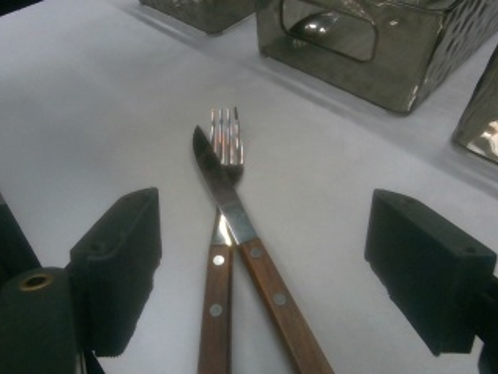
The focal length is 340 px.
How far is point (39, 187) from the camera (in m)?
0.241
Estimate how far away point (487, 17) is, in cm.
24.8
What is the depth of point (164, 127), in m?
0.268
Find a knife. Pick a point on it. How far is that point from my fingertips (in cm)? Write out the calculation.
Where the fingertips would meet: pixel (259, 207), depth ≈ 11.2 cm
Knife: pixel (231, 203), depth ≈ 20.4 cm
Ahead = object depth − fingertip depth = 20.4 − 11.2 = 9.2 cm
Right of the fingertips ≈ -1.0 cm
Down from the fingertips ≈ 0.3 cm
Straight-line distance = √(ahead² + right² + down²) = √(9.2² + (-1.0)² + 0.3²) = 9.3 cm
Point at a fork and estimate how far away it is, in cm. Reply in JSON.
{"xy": [227, 133], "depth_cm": 25.3}
